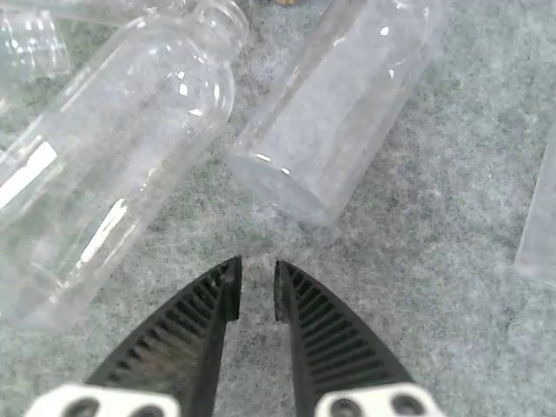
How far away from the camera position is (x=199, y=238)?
0.139 metres

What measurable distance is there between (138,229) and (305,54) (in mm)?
92

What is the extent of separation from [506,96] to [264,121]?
0.107 metres

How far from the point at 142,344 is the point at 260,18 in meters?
0.126

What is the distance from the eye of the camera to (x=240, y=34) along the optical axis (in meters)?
0.152

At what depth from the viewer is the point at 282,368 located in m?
0.139

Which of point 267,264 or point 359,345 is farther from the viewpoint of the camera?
point 267,264

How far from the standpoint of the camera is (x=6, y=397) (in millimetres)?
122

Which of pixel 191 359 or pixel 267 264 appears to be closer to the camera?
pixel 191 359

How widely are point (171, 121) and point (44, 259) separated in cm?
6.3

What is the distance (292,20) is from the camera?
6.16 inches

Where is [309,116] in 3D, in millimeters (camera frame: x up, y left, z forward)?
(36, -9, 153)

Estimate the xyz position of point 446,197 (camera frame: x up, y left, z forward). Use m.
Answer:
(0.005, -0.065, 0.159)

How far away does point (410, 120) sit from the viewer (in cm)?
16.0

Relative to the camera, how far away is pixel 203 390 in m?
0.080

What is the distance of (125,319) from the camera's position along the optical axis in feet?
0.431

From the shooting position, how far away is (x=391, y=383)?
0.279 ft

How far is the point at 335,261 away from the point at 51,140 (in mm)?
108

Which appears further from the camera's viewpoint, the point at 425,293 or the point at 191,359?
the point at 425,293

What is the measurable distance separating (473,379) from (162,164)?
14.3cm

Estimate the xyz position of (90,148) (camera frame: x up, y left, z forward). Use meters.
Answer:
(0.021, 0.068, 0.136)
